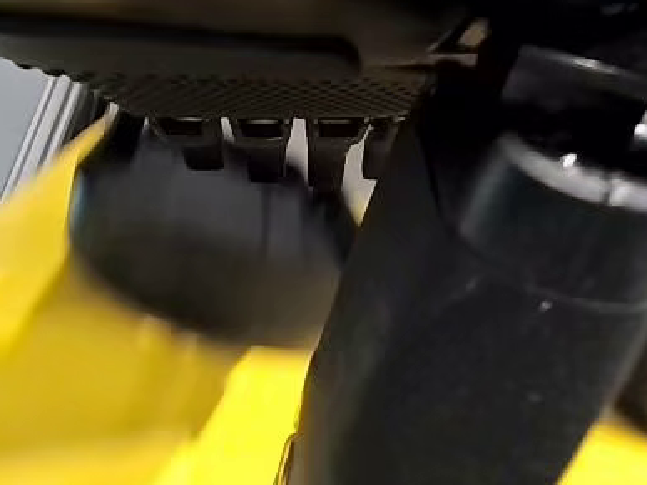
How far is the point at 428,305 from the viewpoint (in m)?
0.072

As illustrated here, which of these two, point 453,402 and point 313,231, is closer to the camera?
point 453,402

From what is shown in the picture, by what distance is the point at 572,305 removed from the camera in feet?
0.226

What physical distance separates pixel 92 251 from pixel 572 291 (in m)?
0.149

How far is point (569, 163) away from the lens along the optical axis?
63 mm

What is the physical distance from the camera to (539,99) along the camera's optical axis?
0.062 m

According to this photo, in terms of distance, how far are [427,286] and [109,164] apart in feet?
0.416

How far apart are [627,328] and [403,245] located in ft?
0.102

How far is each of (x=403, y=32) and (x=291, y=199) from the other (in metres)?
0.115

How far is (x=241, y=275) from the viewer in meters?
0.177

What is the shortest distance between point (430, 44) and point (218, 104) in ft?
0.134

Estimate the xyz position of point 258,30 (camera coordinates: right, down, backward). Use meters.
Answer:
(-0.008, -0.026, -0.061)

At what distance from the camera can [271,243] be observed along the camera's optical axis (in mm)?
174

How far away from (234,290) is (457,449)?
114 mm

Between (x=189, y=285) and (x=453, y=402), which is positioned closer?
(x=453, y=402)

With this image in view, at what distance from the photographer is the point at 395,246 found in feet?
0.244

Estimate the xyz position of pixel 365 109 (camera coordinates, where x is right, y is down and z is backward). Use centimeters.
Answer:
(0.7, -2.3, -8.5)

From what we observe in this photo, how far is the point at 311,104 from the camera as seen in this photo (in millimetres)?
84

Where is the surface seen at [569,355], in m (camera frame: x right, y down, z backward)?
(0.033, 0.015, -0.072)

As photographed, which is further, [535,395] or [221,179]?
[221,179]

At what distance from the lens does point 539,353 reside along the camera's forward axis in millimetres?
72
